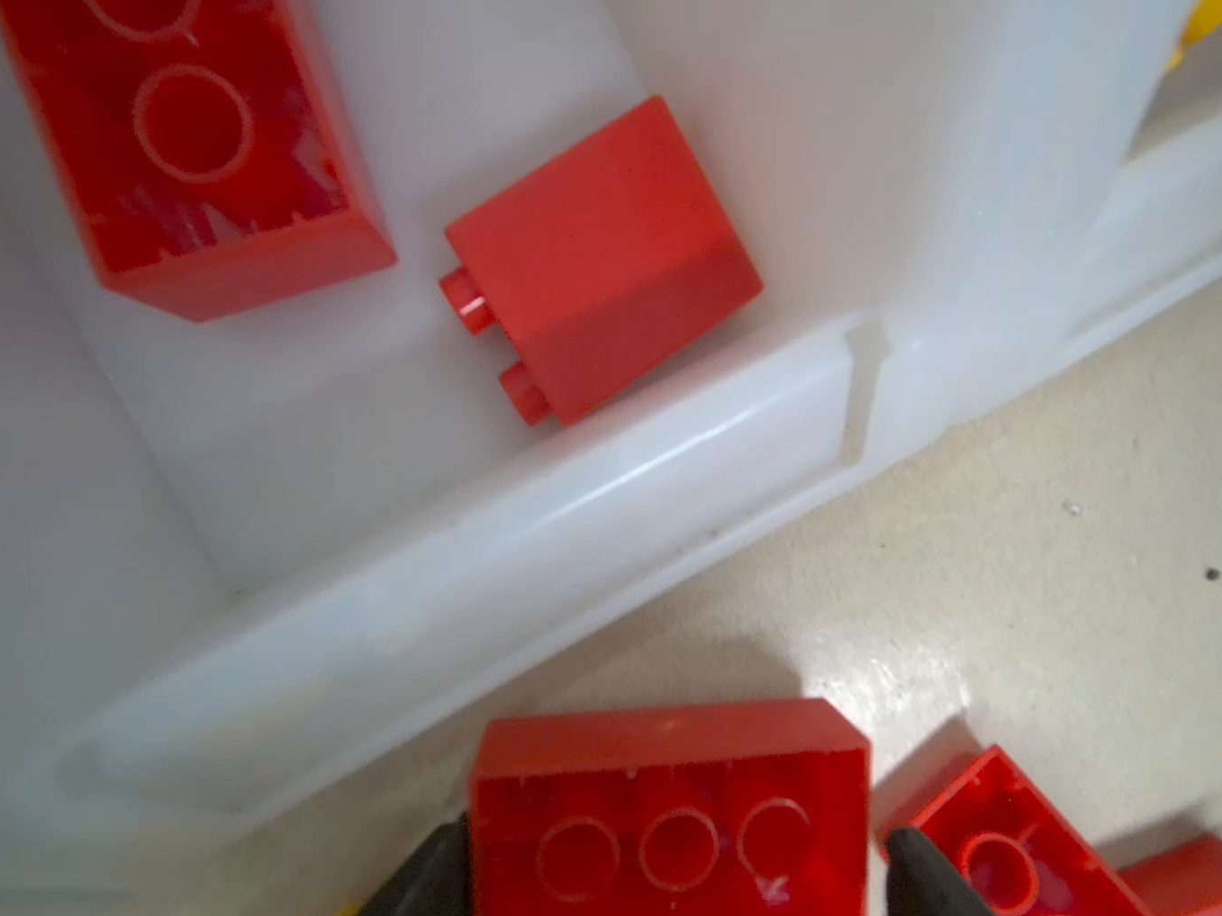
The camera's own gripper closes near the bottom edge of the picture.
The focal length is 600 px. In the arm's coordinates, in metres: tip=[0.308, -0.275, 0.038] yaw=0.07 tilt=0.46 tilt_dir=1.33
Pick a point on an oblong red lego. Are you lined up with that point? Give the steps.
Oblong red lego: pixel (691, 738)
Going straight down, the gripper lands at: (678, 867)
Error right in the picture ≈ 0.003 m
Error up in the picture ≈ 0.017 m
Picture right, in the arm's axes = (cos(yaw), sin(yaw)) = (cos(0.07), sin(0.07)) = (0.998, 0.070)
Picture up, in the arm's axes = (-sin(yaw), cos(yaw)) = (-0.070, 0.998)
Move = error right · picture right + error up · picture up = 0.003 · (0.998, 0.070) + 0.017 · (-0.070, 0.998) = (0.002, 0.017) m
Goal = tip + move = (0.308, -0.275) + (0.002, 0.017) = (0.310, -0.258) m
Length of the move = √(0.002² + 0.017²) = 0.017 m
Lined up (within 0.02 m)? 0.017 < 0.02, so yes
